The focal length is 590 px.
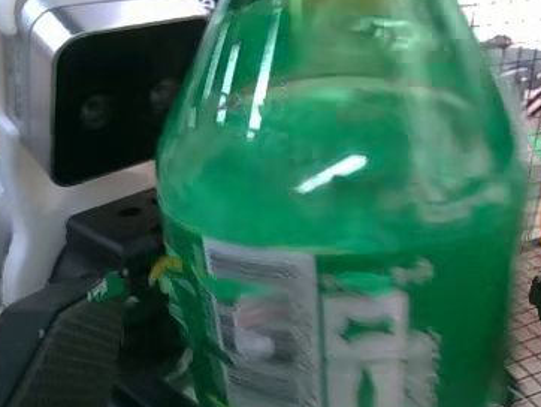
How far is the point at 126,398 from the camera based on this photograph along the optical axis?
0.111 metres

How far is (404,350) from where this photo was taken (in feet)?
0.283

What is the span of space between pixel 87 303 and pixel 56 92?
0.052m

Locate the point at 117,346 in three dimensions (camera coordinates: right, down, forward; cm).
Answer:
(-2.3, 2.2, 8.9)

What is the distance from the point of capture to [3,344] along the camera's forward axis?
6.9 cm

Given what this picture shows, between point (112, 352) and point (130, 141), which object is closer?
point (112, 352)

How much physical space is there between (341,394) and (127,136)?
0.076 meters

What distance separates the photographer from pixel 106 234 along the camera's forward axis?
5.27 inches

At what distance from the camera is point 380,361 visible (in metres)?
0.086

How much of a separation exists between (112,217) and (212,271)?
5.7 centimetres

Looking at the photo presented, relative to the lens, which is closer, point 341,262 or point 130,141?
point 341,262

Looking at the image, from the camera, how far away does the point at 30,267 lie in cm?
14.8

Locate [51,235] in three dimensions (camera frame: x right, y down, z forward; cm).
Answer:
(-5.4, 0.8, 14.7)

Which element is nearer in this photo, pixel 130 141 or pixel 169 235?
pixel 169 235

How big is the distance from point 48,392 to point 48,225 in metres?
0.085

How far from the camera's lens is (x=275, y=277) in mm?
84

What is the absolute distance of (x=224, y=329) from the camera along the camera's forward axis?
0.093 metres

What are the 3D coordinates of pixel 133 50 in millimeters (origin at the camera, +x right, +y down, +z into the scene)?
(-28, -31, 123)

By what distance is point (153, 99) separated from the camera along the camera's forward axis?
0.133 m

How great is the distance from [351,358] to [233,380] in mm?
22
